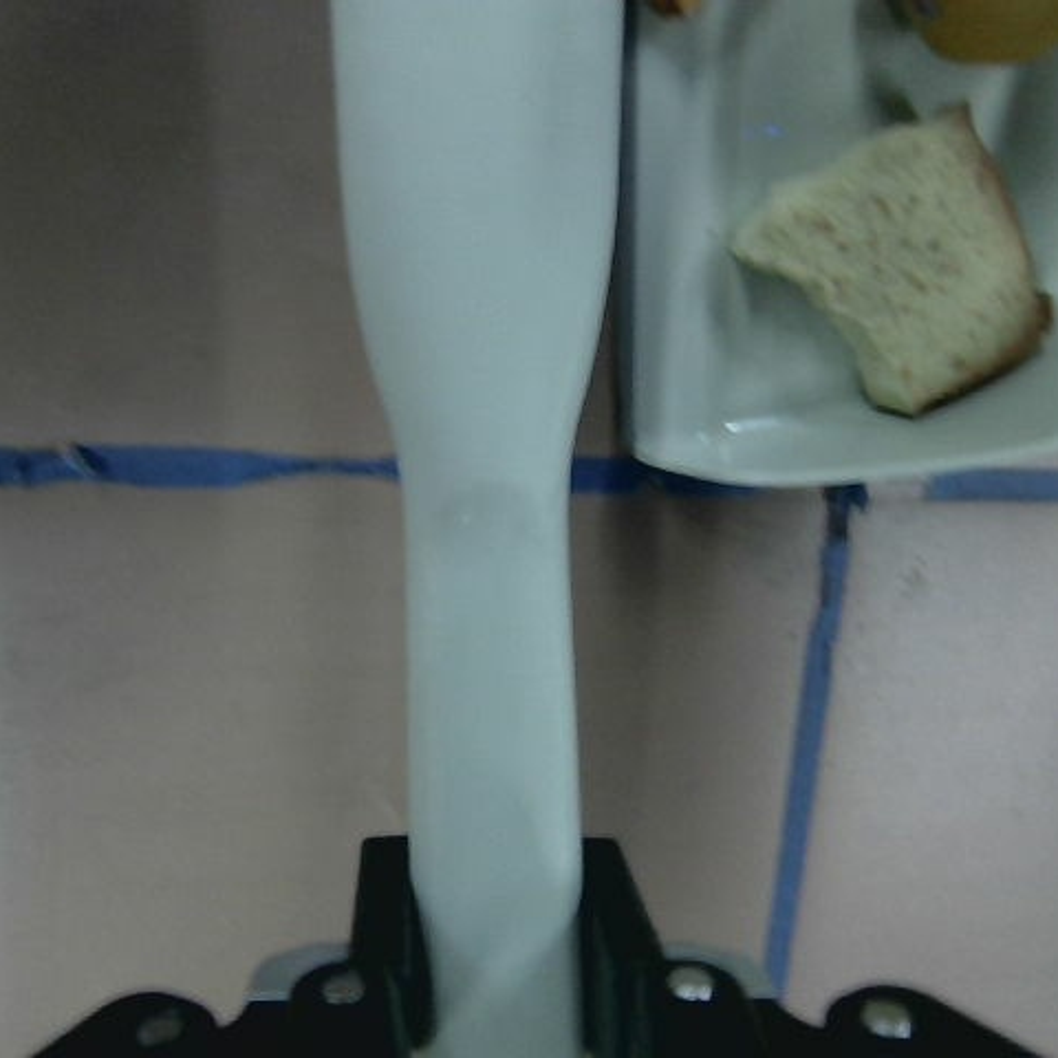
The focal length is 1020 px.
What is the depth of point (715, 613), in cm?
27.6
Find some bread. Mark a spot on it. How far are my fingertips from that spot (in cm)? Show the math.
Where the fingertips would meet: pixel (504, 899), depth: about 16.0 cm
Bread: pixel (900, 241), depth: about 25.4 cm
Forward = object depth - fingertip depth = 25.4 - 16.0 = 9.4 cm
Right of the fingertips: about 10.6 cm
Down from the fingertips: about -13.0 cm
Straight-line distance = sqrt(forward^2 + right^2 + down^2) = sqrt(9.4^2 + 10.6^2 + (-13.0)^2) = 19.2 cm
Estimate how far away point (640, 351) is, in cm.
25.6
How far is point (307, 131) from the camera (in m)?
0.23
